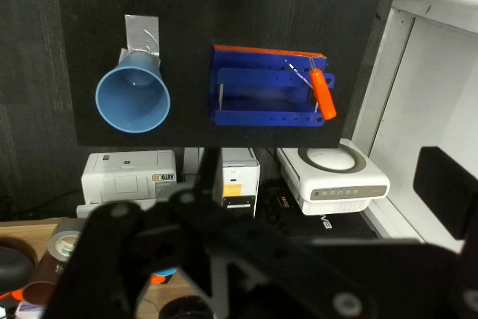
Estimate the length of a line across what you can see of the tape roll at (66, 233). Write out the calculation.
True span ≈ 10.9 cm
Edges: (55, 258), (72, 218)
Apparent span = √((72 - 55)² + (258 - 218)²) = 43 px
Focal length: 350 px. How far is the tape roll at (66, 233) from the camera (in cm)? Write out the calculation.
Distance from the camera = focal length · true span / apparent span = 350 · 10.9 / 43 = 88.7 cm
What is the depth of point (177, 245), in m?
0.114
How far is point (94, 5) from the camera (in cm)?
49.5
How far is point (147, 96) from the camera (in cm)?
51.9
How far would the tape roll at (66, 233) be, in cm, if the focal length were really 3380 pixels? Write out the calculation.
Distance from the camera = focal length · true span / apparent span = 3380 · 10.9 / 43 = 856.8 cm
